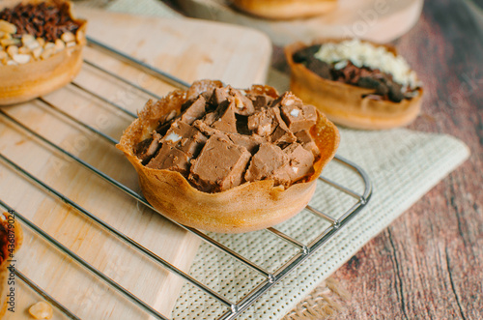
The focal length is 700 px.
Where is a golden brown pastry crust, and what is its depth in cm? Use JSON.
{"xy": [231, 200], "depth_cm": 27.8}
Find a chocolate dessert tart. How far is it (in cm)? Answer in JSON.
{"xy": [229, 156], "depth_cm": 28.1}
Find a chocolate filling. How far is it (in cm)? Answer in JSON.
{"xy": [234, 140], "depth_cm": 29.1}
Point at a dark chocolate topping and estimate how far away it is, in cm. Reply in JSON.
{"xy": [353, 75], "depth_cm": 39.5}
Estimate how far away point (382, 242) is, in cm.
34.5
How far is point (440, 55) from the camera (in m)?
0.522
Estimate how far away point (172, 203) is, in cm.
28.9
